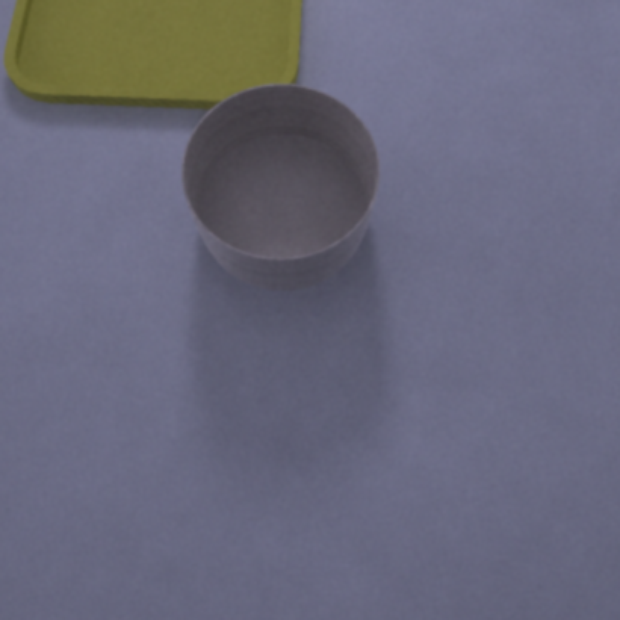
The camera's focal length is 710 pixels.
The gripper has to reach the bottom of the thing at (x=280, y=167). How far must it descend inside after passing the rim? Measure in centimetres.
About 5.0 centimetres.
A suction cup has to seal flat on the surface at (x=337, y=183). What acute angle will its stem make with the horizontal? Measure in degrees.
About 90°.
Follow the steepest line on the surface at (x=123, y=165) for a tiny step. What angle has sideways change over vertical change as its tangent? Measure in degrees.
About 90°.
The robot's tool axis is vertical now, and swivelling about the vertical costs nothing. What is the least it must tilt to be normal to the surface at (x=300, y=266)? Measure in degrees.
About 89°.
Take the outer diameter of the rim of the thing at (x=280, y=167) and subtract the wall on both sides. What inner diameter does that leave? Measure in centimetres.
About 10.6 centimetres.
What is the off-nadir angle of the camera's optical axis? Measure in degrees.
About 17°.
